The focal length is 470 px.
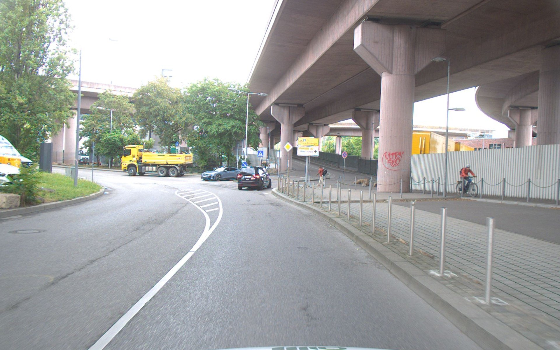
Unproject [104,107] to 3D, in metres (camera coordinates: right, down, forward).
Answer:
(-27.62, -9.50, 72.15)

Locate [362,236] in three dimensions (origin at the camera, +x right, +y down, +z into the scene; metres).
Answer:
(1.75, 1.39, 10.57)

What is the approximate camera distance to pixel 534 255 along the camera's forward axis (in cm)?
857

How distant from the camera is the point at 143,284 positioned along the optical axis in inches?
252

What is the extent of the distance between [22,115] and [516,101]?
185ft

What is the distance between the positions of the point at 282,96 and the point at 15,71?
3339 cm

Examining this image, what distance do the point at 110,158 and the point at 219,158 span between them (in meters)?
15.8

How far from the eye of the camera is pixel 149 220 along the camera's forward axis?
46.7 feet

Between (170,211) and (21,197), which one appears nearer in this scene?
(21,197)

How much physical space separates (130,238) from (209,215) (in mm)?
5359

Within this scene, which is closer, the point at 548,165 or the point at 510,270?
the point at 510,270

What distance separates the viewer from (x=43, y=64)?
162ft

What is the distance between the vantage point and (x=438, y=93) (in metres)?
57.0

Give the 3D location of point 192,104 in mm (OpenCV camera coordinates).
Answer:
(-12322, -8588, 62741)

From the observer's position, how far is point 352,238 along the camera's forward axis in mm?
11467

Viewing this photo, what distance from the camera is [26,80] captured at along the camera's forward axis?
45253mm

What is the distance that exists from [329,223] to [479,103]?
240ft

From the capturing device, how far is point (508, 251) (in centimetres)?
890

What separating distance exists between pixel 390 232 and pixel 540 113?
25.9 meters

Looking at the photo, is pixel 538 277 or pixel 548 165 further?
pixel 548 165

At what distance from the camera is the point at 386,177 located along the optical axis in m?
28.3

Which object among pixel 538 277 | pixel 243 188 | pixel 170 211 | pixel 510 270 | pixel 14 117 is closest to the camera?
pixel 538 277

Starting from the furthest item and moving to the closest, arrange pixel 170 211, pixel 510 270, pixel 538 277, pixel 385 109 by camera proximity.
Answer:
pixel 385 109 > pixel 170 211 > pixel 510 270 > pixel 538 277
